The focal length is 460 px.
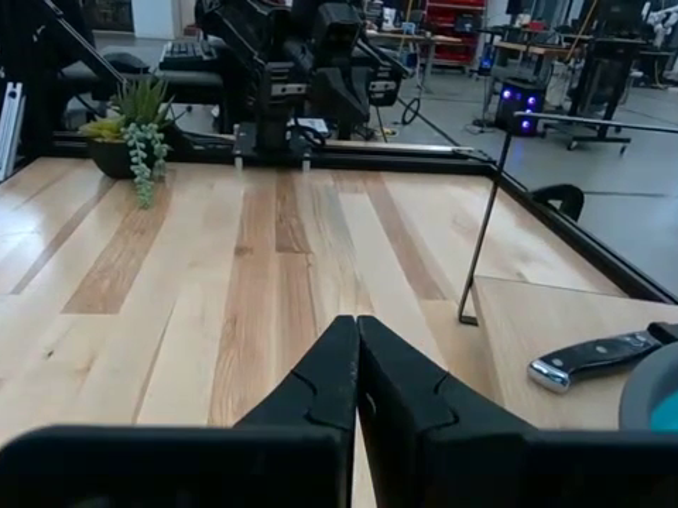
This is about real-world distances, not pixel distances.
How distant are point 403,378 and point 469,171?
2.519ft

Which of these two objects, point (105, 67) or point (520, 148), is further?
point (520, 148)

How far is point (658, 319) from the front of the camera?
0.362m

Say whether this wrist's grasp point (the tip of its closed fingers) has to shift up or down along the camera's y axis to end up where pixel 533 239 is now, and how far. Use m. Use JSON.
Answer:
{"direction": "up", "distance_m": 0.037}

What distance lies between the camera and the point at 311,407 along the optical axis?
2.48 inches

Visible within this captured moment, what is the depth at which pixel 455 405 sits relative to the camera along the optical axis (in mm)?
65

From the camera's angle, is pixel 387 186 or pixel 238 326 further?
pixel 387 186

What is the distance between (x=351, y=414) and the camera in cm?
6.3

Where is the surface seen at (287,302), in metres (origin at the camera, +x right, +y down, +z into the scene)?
(-0.047, 0.044, 0.410)

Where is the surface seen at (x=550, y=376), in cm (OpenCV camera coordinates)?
(12.4, 7.2, 27.6)

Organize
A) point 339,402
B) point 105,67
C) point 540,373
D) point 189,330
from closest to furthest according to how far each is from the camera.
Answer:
point 339,402, point 540,373, point 189,330, point 105,67

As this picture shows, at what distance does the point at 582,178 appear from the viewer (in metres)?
3.856

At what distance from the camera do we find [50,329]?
1.124 ft

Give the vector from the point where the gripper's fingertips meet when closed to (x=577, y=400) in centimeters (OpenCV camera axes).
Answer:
(13.4, 6.6, 16.5)

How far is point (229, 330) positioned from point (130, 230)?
214 mm

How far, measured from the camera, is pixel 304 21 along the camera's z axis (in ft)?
1.879

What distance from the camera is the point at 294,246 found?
0.504 m

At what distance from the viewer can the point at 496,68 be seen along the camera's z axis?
4970 mm

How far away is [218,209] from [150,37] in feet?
15.941

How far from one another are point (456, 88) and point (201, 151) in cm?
540.5

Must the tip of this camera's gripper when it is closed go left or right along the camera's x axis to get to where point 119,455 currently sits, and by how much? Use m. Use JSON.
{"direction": "left", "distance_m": 0.021}

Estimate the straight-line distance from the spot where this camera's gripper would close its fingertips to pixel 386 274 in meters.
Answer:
0.364

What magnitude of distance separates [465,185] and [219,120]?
66.4 cm

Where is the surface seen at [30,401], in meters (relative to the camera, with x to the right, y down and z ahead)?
(-0.198, 0.095, 0.282)

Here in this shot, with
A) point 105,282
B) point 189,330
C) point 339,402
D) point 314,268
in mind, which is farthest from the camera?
point 314,268

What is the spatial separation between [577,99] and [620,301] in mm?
5129

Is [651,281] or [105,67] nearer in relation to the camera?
[651,281]
